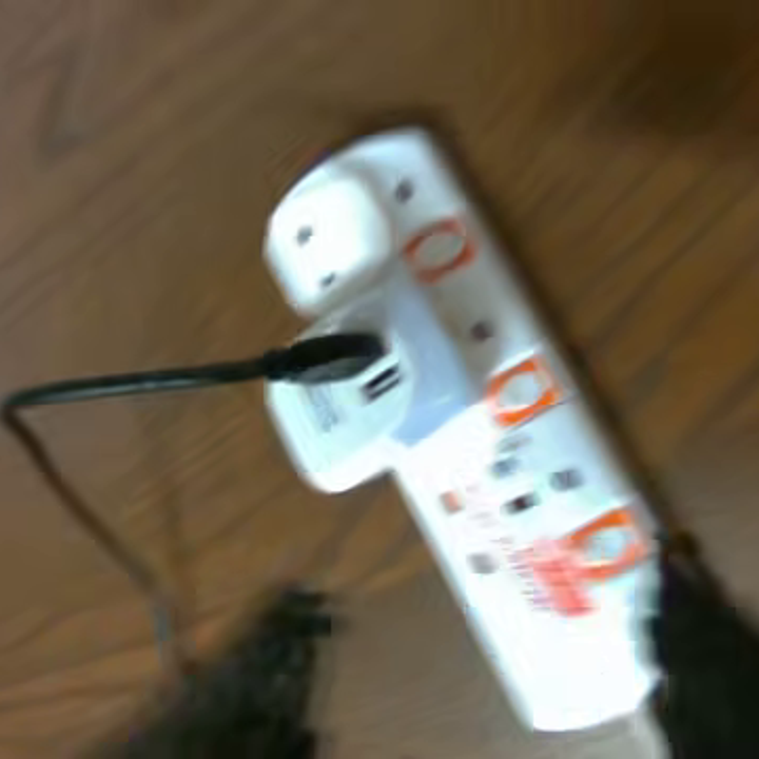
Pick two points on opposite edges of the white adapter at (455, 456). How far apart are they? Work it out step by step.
True size ~ 20.4 cm
Edges: (299, 185), (608, 720)
Apparent size = sqrt((608 - 299)**2 + (720 - 185)**2) = 618 px
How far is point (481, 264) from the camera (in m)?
0.226
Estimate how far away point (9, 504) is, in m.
0.355
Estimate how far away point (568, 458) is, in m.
0.215
